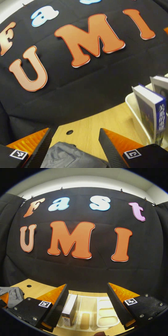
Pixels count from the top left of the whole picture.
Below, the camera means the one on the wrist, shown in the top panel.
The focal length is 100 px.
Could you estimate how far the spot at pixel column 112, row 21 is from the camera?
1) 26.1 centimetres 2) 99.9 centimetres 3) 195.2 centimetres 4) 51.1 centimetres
4) 51.1 centimetres
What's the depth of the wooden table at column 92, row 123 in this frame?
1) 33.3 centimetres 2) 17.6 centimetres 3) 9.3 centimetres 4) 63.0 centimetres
4) 63.0 centimetres
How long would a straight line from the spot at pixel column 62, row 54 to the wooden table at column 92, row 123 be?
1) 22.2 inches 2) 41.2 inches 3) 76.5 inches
1) 22.2 inches
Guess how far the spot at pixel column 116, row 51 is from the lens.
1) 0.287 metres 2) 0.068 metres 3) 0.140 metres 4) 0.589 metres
4) 0.589 metres
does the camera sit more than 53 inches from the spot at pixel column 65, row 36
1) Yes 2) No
2) No
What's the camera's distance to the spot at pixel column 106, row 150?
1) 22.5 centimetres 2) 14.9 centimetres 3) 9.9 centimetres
3) 9.9 centimetres
